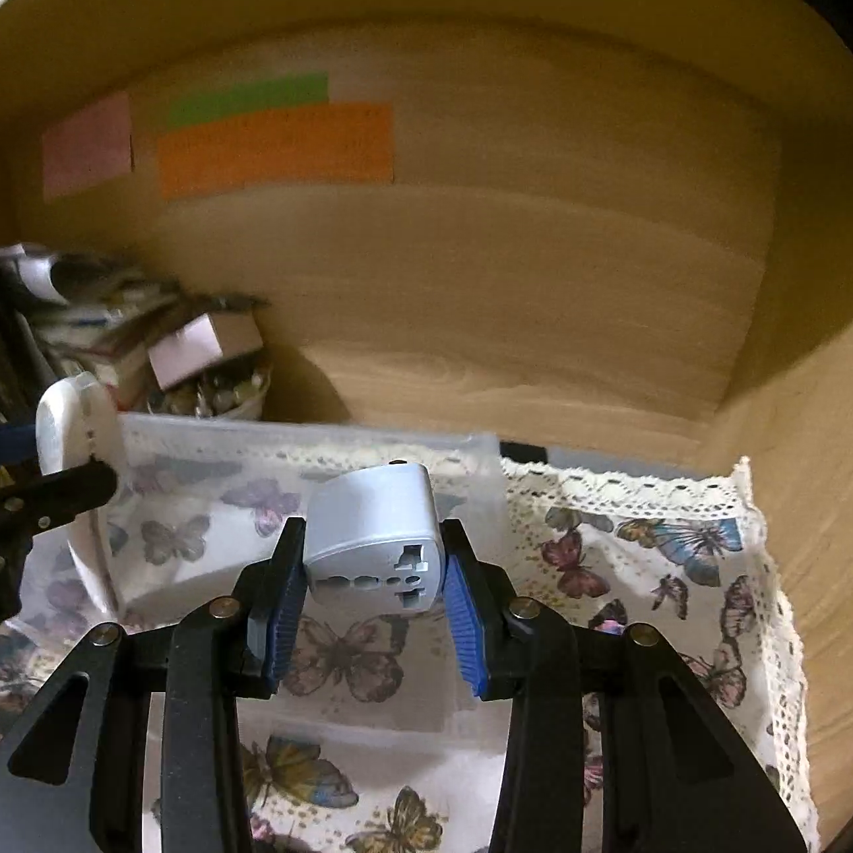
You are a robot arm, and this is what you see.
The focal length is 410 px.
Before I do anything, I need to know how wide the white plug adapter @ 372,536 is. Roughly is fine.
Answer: 4 centimetres
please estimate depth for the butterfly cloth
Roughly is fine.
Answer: 15 centimetres
